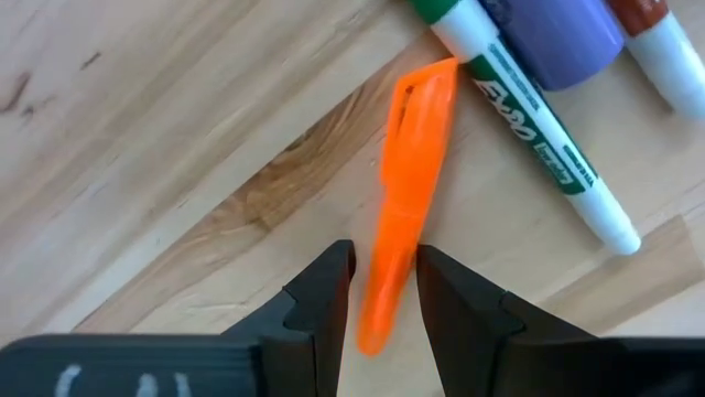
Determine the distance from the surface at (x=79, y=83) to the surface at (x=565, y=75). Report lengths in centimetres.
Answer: 9.7
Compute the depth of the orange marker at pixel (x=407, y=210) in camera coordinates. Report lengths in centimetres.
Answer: 8.1
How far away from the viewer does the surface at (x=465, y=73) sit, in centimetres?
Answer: 7.5
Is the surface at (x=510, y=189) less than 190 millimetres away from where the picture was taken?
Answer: yep
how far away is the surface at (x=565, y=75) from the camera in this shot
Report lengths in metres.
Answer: 0.065
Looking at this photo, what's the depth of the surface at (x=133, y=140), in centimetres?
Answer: 7.9
